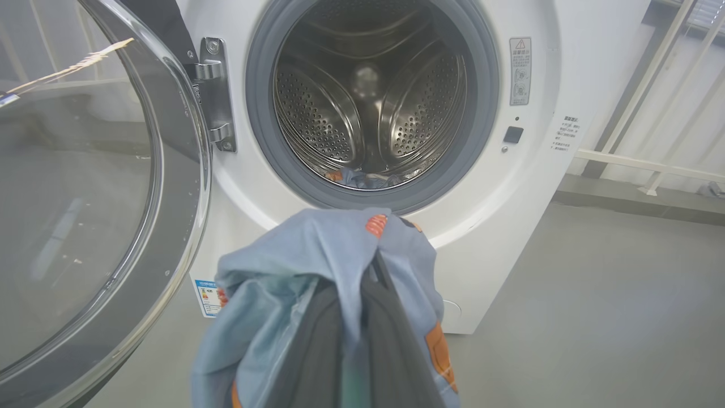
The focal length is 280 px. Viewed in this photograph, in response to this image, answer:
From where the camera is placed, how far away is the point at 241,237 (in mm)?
422

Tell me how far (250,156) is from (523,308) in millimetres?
685

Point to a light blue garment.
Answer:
(317, 255)

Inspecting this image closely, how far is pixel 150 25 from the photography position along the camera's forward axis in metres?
0.210

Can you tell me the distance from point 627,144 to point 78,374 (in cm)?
163.7

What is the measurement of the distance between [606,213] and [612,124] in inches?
14.45

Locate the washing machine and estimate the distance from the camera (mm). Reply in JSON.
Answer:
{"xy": [510, 187], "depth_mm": 401}

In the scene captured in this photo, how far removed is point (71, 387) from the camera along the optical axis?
156mm

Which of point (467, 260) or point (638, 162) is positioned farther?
point (638, 162)

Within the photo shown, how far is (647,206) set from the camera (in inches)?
44.90

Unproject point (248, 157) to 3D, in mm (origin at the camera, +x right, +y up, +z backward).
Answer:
(-154, 54, -377)

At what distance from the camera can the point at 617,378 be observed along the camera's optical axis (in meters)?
0.527

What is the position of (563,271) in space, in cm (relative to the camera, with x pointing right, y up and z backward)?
(57.9, -21.4, -79.0)

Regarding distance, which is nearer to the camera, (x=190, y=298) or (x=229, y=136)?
(x=229, y=136)

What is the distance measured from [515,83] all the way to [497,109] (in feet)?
0.118

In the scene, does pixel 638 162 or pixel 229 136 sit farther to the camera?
pixel 638 162

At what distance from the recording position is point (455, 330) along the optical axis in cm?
54.4

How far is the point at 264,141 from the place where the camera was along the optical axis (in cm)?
36.8

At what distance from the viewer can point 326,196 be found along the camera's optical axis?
419mm
